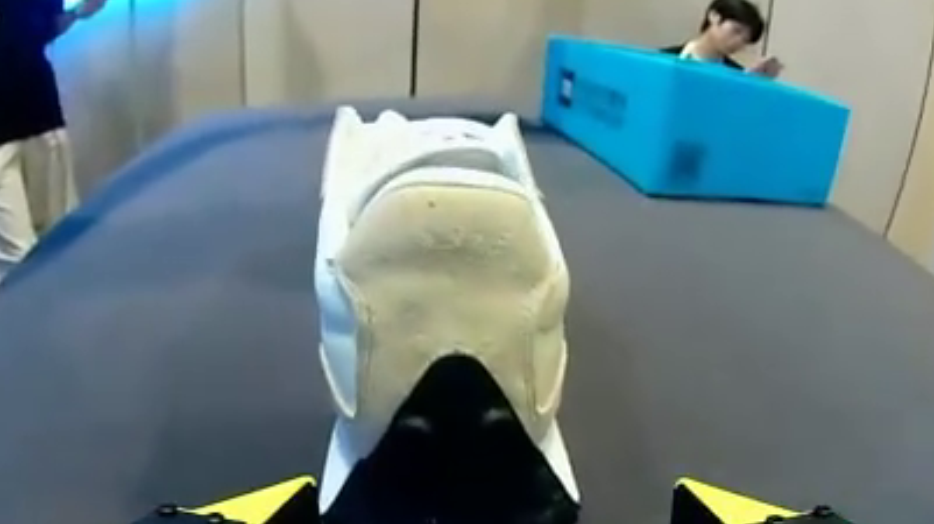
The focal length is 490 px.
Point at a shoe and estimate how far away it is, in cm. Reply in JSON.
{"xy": [436, 248], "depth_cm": 11.0}
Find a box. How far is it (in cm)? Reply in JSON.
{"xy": [690, 131], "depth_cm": 44.8}
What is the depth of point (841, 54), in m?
1.51
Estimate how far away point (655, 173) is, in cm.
47.1
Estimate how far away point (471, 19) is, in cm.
155.9
